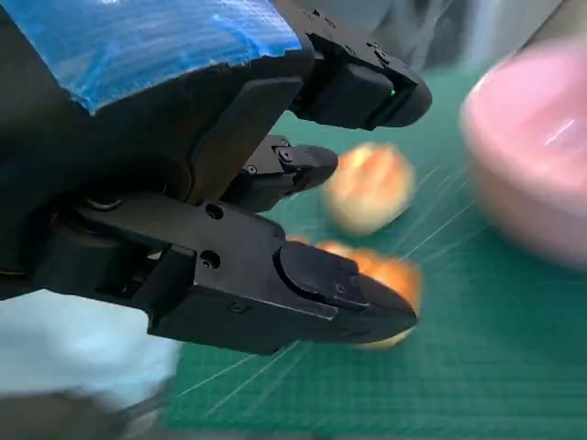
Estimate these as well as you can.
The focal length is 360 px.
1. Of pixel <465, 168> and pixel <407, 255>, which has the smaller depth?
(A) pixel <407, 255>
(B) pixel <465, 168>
(A) pixel <407, 255>
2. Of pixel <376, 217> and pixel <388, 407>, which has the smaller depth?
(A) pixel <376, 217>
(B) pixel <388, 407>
(B) pixel <388, 407>
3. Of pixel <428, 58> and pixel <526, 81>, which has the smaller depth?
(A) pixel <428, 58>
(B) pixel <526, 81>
(B) pixel <526, 81>
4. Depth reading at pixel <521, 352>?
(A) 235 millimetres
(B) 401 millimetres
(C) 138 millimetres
(A) 235 millimetres
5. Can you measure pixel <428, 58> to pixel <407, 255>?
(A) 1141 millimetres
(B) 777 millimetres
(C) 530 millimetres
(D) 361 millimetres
(A) 1141 millimetres
